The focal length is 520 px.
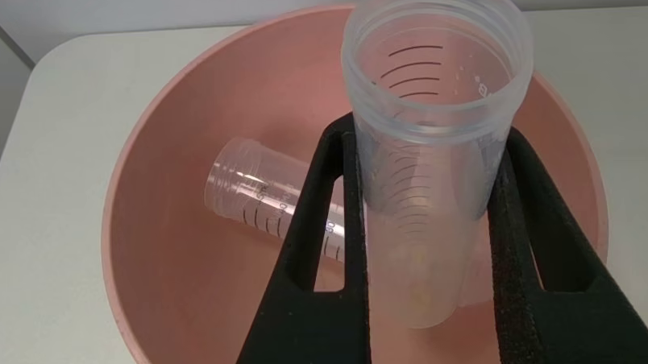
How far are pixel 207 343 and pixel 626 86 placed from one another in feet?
0.75

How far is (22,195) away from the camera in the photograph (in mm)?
259

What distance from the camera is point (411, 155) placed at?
95 millimetres

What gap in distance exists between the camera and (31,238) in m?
0.25

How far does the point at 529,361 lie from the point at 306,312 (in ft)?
0.11

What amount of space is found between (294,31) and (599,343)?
157mm

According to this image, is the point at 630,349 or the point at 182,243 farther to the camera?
the point at 182,243

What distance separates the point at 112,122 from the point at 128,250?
0.421 feet

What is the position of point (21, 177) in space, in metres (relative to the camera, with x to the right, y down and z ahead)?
(-0.144, -0.003, 0.263)

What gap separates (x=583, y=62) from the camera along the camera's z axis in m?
0.26

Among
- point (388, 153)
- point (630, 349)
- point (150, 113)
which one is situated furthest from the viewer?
point (150, 113)

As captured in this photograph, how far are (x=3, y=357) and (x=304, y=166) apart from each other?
14.8 cm

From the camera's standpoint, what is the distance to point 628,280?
208 millimetres

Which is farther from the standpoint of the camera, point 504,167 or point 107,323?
point 107,323

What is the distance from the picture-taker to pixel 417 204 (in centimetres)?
10.6

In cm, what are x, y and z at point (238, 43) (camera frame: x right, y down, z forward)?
(-3.0, -5.0, 18.9)

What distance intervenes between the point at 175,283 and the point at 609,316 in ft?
0.46

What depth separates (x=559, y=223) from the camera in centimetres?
8.8

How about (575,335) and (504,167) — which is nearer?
(575,335)

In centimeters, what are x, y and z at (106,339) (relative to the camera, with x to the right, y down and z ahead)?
(-8.8, 6.4, 22.6)

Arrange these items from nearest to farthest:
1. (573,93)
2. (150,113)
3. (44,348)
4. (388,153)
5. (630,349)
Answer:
1. (630,349)
2. (388,153)
3. (150,113)
4. (44,348)
5. (573,93)

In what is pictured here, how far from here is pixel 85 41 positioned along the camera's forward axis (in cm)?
29.7

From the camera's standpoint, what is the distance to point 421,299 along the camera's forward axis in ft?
0.46
